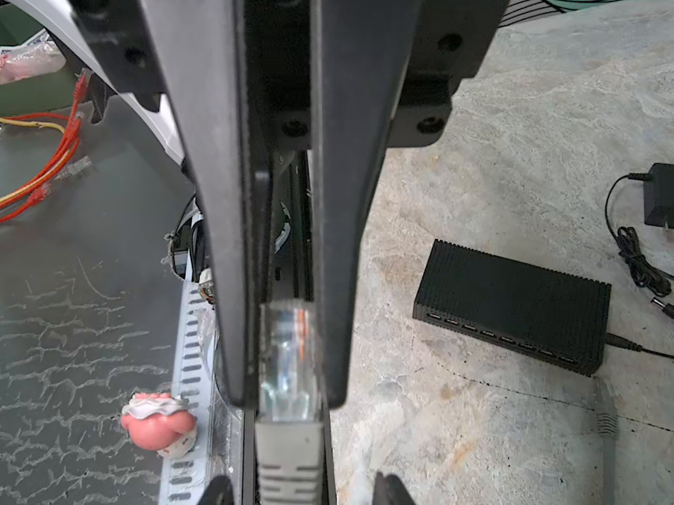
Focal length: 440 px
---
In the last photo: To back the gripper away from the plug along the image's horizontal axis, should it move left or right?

left

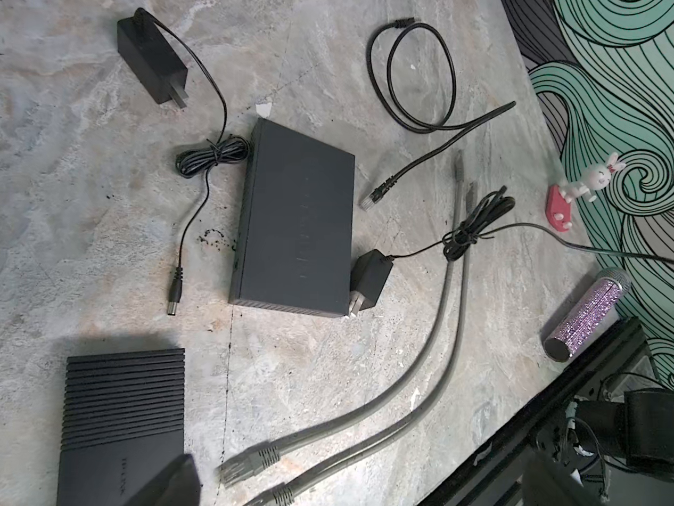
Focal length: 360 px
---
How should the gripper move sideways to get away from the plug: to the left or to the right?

right

